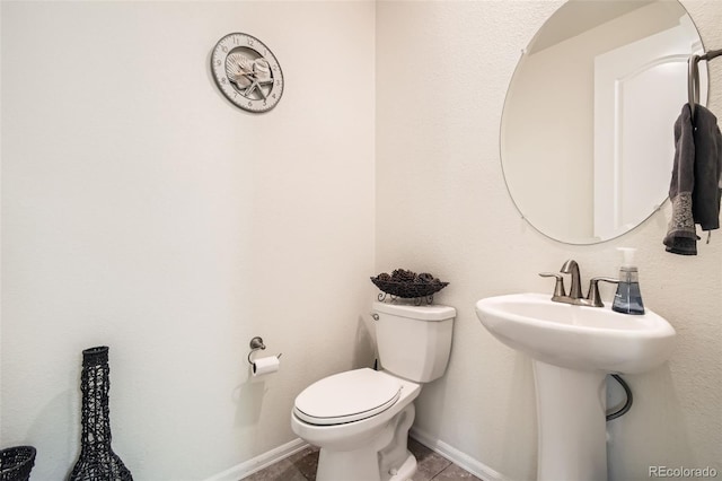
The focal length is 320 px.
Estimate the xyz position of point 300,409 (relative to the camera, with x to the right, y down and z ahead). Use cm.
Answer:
(-22, 62, 117)

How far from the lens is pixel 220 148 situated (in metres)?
1.34

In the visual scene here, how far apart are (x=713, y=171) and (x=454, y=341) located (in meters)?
1.05

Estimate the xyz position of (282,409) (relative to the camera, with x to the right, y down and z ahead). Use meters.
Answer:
(-0.38, 0.81, 1.52)

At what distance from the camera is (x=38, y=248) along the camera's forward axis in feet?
3.31

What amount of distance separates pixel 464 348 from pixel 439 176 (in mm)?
815

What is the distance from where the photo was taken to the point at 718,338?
86 cm

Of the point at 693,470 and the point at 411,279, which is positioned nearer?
the point at 693,470

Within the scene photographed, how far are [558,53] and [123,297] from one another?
1.84m

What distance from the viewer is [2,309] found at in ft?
3.15

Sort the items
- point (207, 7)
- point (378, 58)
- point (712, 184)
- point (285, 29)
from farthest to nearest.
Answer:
point (378, 58), point (285, 29), point (207, 7), point (712, 184)

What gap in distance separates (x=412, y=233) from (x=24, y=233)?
1497 mm

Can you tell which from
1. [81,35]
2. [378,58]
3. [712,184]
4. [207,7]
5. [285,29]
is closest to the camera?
[712,184]

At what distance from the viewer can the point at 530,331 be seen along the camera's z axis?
2.77 ft

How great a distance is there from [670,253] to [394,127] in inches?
51.4

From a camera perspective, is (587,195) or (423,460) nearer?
(587,195)

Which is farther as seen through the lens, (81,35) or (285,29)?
(285,29)

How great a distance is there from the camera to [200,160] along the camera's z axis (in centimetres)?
129

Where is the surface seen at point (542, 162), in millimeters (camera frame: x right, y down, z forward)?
(706, -306, 1229)

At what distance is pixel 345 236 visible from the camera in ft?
5.79

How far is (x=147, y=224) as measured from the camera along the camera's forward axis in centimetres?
118

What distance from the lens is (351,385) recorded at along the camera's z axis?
53.4 inches

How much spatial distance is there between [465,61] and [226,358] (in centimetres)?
169
